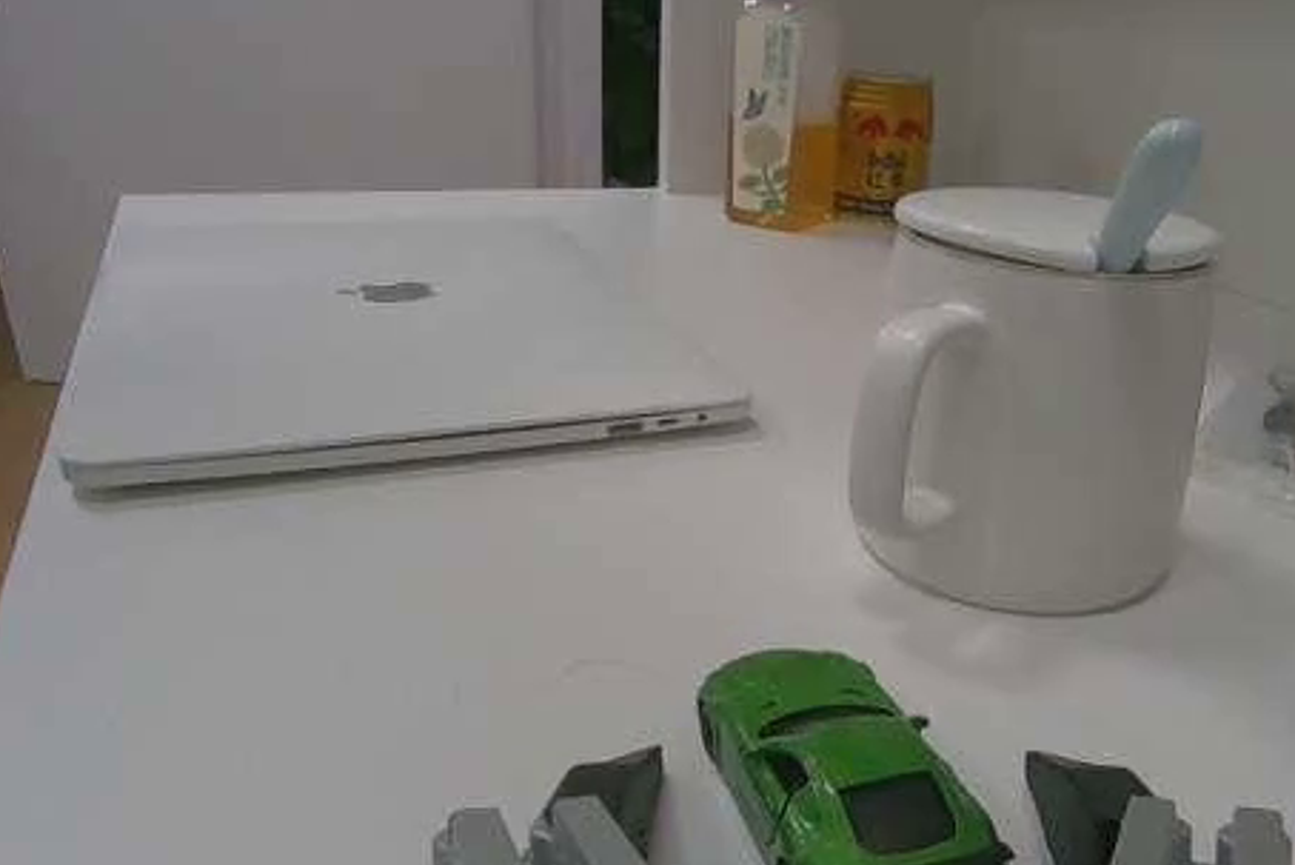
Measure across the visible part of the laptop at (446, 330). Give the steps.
Physical size ≈ 21.1 cm
Endpoints: (79, 365), (652, 311)
Size in the image = √((652 - 79)² + (365 - 311)²) = 576 px
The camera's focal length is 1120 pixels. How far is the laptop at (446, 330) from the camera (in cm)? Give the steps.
Depth = focal length × physical size / size in the image = 1120 × 21.1 / 576 = 41.0 cm
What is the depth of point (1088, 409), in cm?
26.9
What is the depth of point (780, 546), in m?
0.317
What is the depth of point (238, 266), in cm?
50.8
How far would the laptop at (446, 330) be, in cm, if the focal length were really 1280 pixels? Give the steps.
Depth = focal length × physical size / size in the image = 1280 × 21.1 / 576 = 46.9 cm
